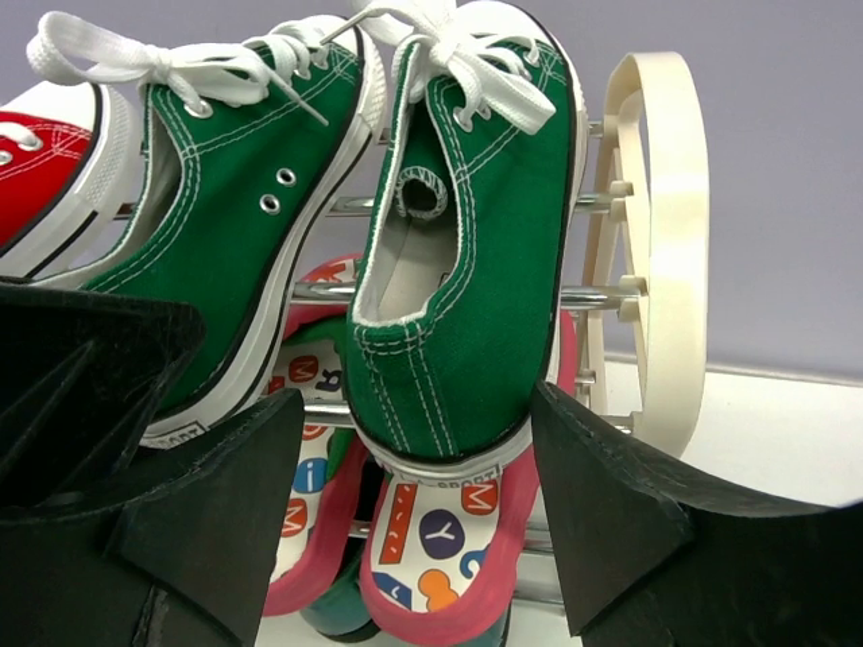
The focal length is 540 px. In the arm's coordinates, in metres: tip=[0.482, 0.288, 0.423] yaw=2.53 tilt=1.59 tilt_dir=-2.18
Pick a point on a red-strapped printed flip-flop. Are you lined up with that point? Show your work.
Red-strapped printed flip-flop: at (445, 545)
Going straight down, the gripper lands at: (415, 396)
Gap right in the picture: about -0.013 m, after correcting for the viewing angle (in raw pixels, the point is right of the landing spot)
Gap up in the picture: about 0.013 m, after correcting for the viewing angle (in raw pixels, the point is below the landing spot)
Picture right, in the arm's axes = (cos(yaw), sin(yaw)) = (cos(2.53), sin(2.53)) = (-0.819, 0.574)
Picture up, in the arm's axes = (-sin(yaw), cos(yaw)) = (-0.574, -0.819)
Move = gap right * picture right + gap up * picture up = -0.013 * (-0.819, 0.574) + 0.013 * (-0.574, -0.819) = (0.003, -0.018) m
Goal = tip + move = (0.482, 0.288) + (0.003, -0.018) = (0.485, 0.270) m
Length of the move = sqrt(0.003^2 + (-0.018)^2) = 0.018 m
Lined up (within 0.02 m)? 0.018 < 0.02, so yes
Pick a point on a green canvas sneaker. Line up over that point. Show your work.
Green canvas sneaker: at (453, 309)
Going straight down, the gripper lands at: (415, 396)
Gap right in the picture: about 0.013 m
Gap up in the picture: about 0.011 m
Picture right, in the arm's axes = (cos(yaw), sin(yaw)) = (cos(2.53), sin(2.53)) = (-0.819, 0.574)
Picture up, in the arm's axes = (-sin(yaw), cos(yaw)) = (-0.574, -0.819)
Move = gap right * picture right + gap up * picture up = 0.013 * (-0.819, 0.574) + 0.011 * (-0.574, -0.819) = (-0.017, -0.002) m
Goal = tip + move = (0.482, 0.288) + (-0.017, -0.002) = (0.465, 0.286) m
Length of the move = sqrt((-0.017)^2 + (-0.002)^2) = 0.017 m
Lined up before the move (within 0.02 m)? 0.017 < 0.02, so yes
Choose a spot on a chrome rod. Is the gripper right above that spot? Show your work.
Chrome rod: at (321, 411)
Going straight down, the gripper lands at: (415, 396)
Gap right in the picture: about -0.043 m
Gap up in the picture: about 0.023 m, after correcting for the viewing angle (in raw pixels, the point is below the landing spot)
Picture right, in the arm's axes = (cos(yaw), sin(yaw)) = (cos(2.53), sin(2.53)) = (-0.819, 0.574)
Picture up, in the arm's axes = (-sin(yaw), cos(yaw)) = (-0.574, -0.819)
Move = gap right * picture right + gap up * picture up = -0.043 * (-0.819, 0.574) + 0.023 * (-0.574, -0.819) = (0.022, -0.044) m
Goal = tip + move = (0.482, 0.288) + (0.022, -0.044) = (0.504, 0.244) m
Length of the move = sqrt(0.022^2 + (-0.044)^2) = 0.049 m
Lined up (within 0.02 m)? 0.049 >= 0.02, so no
